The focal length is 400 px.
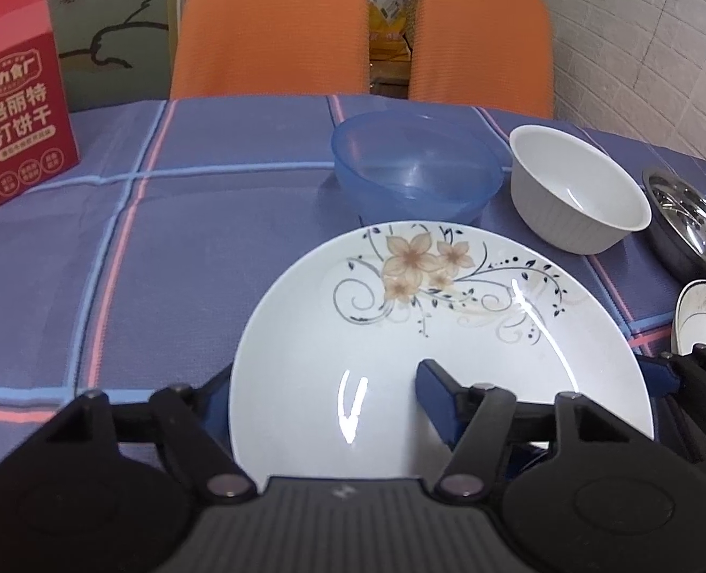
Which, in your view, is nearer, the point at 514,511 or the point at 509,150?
the point at 514,511

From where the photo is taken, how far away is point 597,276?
0.767ft

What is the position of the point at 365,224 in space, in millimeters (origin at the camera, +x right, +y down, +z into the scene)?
(7, -35, 224)

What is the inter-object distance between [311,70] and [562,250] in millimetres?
598

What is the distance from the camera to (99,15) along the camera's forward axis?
84.2cm

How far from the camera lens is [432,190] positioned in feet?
0.846

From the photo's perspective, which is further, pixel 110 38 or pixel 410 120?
pixel 110 38

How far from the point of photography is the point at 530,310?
17.9cm

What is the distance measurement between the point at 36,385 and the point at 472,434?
179 mm

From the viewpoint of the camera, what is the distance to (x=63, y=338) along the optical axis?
152 millimetres

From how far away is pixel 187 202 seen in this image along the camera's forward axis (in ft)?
0.731

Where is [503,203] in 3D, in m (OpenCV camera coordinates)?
(0.108, -0.059, 0.267)

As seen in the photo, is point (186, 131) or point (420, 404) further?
point (186, 131)

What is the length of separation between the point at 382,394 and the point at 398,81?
3.281 feet

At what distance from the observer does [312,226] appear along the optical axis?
22.3cm

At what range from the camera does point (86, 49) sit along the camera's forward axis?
912mm

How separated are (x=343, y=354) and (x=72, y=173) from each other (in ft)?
0.776
